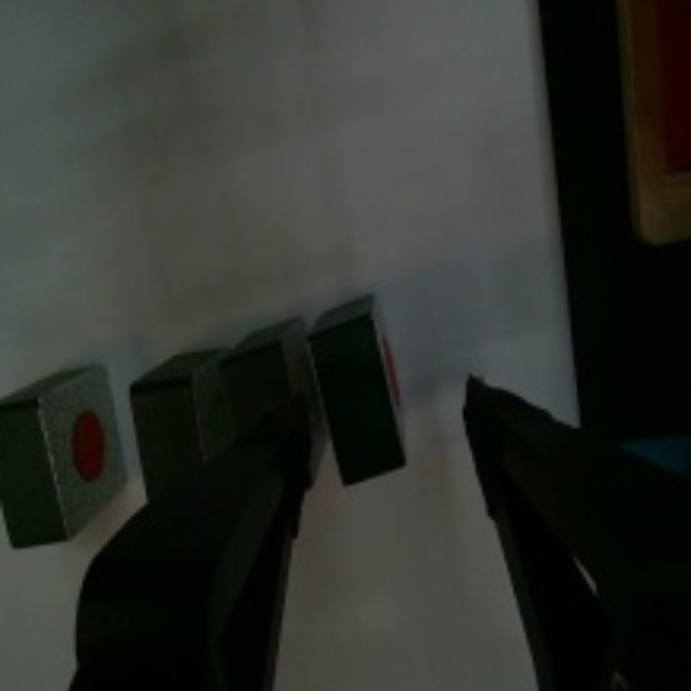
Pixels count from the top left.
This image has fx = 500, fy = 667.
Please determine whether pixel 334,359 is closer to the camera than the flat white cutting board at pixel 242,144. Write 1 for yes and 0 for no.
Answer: 1
